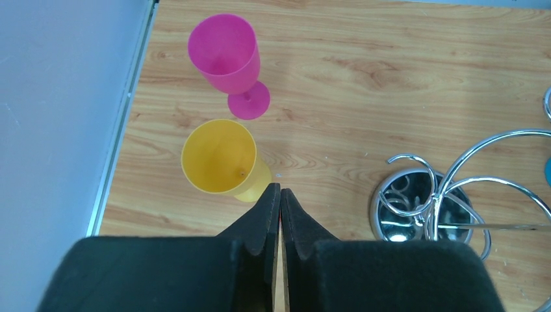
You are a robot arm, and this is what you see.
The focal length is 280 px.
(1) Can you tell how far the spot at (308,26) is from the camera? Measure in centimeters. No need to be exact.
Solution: 51 cm
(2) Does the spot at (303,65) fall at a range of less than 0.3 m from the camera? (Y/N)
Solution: N
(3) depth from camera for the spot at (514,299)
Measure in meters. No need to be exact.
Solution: 0.39 m
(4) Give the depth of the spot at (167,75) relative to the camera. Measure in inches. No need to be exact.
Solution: 20 in
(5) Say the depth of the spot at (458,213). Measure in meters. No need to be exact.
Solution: 0.40 m
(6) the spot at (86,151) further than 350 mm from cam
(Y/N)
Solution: Y
